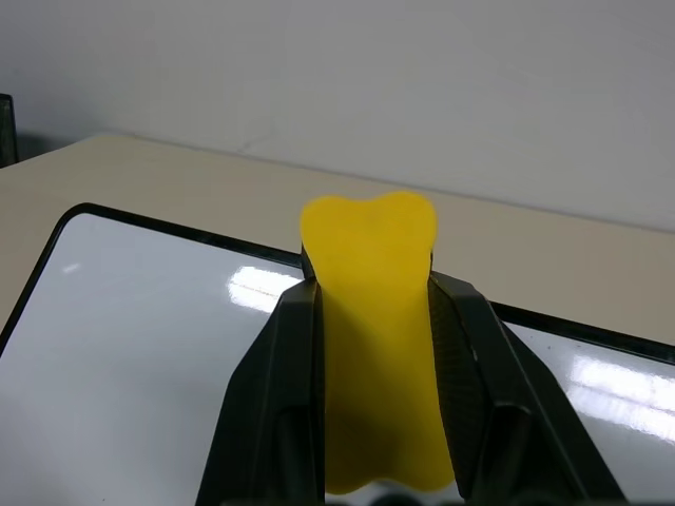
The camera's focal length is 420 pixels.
[INFO] the point at (330,155) range from camera: 19.7 inches
[INFO] the point at (387,59) depth from viewpoint: 16.0 inches
[INFO] Distance (the point at (488,316), the point at (435,41)): 14.7 inches
